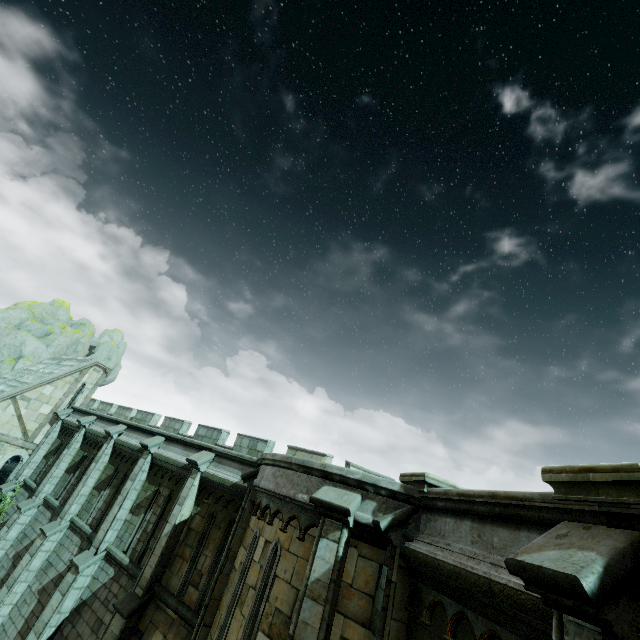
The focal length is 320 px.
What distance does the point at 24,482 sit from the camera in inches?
741

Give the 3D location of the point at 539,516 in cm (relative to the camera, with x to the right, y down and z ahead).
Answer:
(240, 215, 349)

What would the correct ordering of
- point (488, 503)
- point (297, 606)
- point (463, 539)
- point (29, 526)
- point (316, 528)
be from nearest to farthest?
point (488, 503), point (463, 539), point (297, 606), point (316, 528), point (29, 526)

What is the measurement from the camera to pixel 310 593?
5.56 metres

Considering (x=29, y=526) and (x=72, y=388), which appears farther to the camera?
(x=72, y=388)

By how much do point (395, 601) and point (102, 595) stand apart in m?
12.2

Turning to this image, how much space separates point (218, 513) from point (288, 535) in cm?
577

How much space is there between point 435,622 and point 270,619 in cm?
322

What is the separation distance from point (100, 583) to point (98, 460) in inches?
223

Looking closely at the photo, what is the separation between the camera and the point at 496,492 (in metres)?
4.09

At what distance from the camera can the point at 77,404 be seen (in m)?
22.0

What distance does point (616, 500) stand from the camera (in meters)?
2.76

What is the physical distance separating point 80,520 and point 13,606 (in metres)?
3.39

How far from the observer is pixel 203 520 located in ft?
37.3

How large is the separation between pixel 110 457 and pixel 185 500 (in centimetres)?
729

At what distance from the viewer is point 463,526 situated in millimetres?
4625

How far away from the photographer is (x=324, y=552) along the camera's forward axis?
19.1 feet

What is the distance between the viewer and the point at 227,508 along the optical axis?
1116cm

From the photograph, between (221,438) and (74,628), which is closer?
(74,628)

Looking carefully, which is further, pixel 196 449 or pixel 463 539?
pixel 196 449

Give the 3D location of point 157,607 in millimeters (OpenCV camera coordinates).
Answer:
(-5197, 9195, 10234)

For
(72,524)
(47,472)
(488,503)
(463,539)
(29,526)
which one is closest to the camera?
(488,503)

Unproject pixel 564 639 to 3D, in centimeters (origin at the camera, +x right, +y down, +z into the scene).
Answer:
(200, 261, 262)
